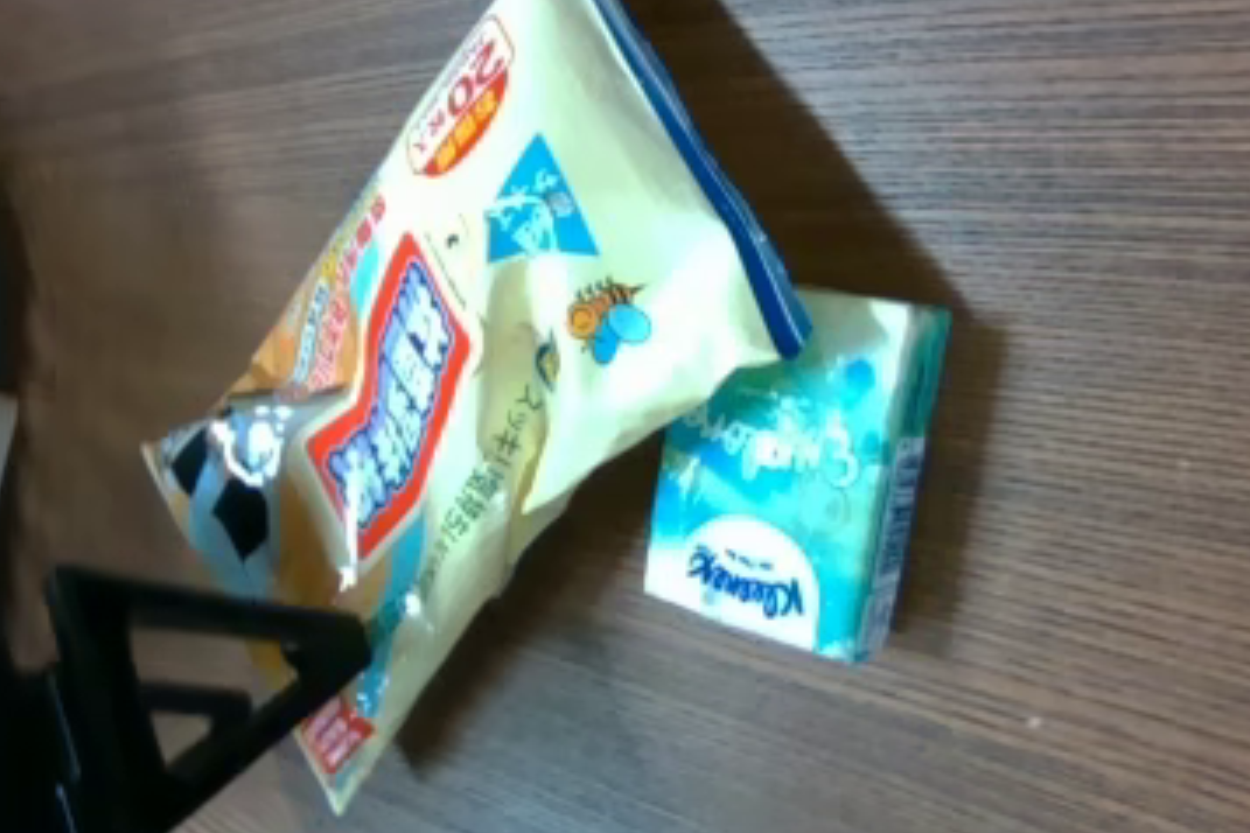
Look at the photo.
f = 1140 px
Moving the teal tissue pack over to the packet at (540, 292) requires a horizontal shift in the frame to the left.
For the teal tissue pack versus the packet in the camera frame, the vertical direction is down.
